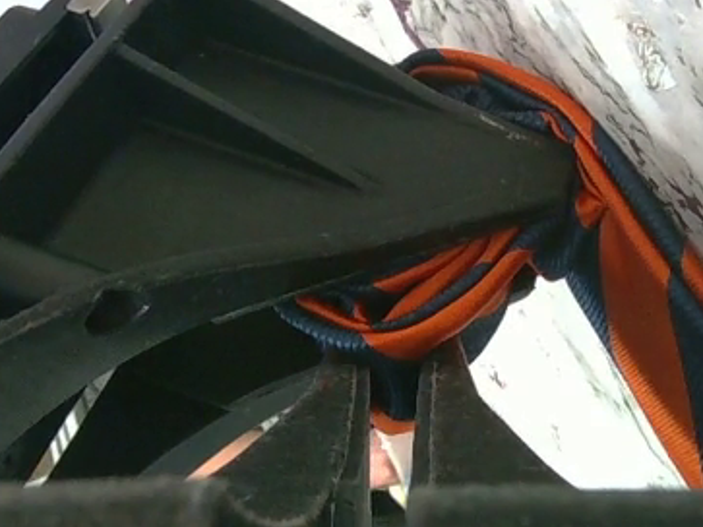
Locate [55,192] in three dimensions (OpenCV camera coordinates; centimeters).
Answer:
(-4.6, -1.1, 12.5)

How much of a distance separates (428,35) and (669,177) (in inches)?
3.86

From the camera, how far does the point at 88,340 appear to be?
0.11 m

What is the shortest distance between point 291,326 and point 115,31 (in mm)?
67

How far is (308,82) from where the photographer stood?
143mm

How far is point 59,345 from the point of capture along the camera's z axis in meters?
0.11

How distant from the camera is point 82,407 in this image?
0.16 meters

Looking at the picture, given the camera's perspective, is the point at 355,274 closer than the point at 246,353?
Yes

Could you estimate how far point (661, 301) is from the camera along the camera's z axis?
119 mm

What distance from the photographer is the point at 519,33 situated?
144 millimetres

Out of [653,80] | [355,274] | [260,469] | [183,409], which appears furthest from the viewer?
[183,409]

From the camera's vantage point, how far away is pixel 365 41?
26.0 cm

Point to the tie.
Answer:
(456, 287)

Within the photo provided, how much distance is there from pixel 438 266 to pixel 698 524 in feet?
0.33

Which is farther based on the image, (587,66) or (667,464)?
(667,464)

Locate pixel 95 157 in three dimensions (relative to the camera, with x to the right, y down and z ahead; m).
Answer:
(-0.042, -0.018, 0.131)

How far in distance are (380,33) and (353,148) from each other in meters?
0.11

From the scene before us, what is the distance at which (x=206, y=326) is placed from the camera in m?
0.16
